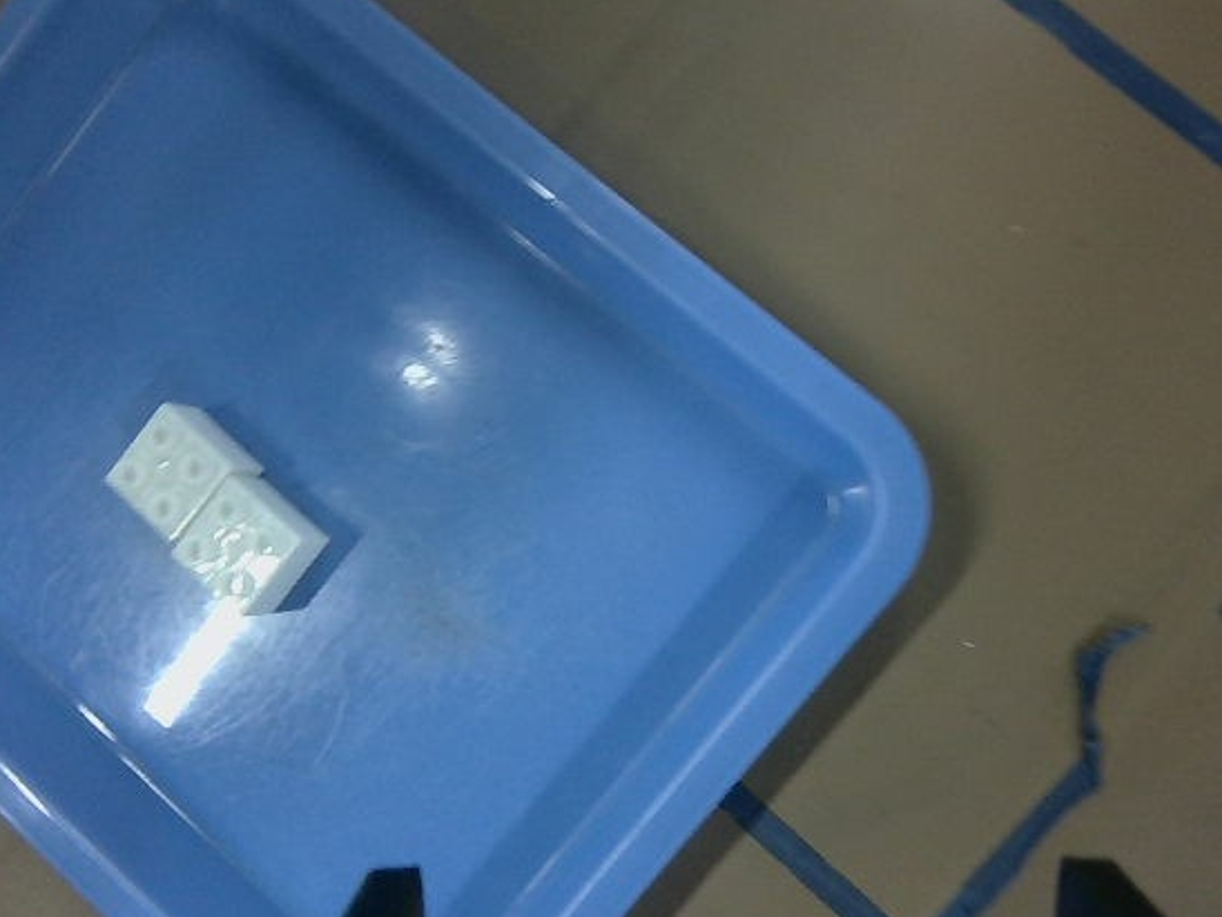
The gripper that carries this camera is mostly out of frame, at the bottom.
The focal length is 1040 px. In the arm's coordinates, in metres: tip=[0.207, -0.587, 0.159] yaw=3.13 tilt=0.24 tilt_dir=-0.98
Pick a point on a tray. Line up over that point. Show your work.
Tray: pixel (616, 512)
Going straight down, the gripper lands at: (766, 758)
Offset right in the image ≈ -0.046 m
Offset up in the image ≈ 0.071 m
Image right, in the arm's axes = (cos(yaw), sin(yaw)) = (cos(3.13), sin(3.13)) = (-1.000, 0.012)
Image up, in the arm's axes = (-sin(yaw), cos(yaw)) = (-0.012, -1.000)
Move = offset right * image right + offset up * image up = -0.046 * (-1.000, 0.012) + 0.071 * (-0.012, -1.000) = (0.045, -0.072) m
Target = tip + move = (0.207, -0.587) + (0.045, -0.072) = (0.252, -0.659) m
Distance to move = sqrt(0.045^2 + (-0.072)^2) = 0.085 m
Lined up already (within 0.02 m)? 0.085 >= 0.02, so no
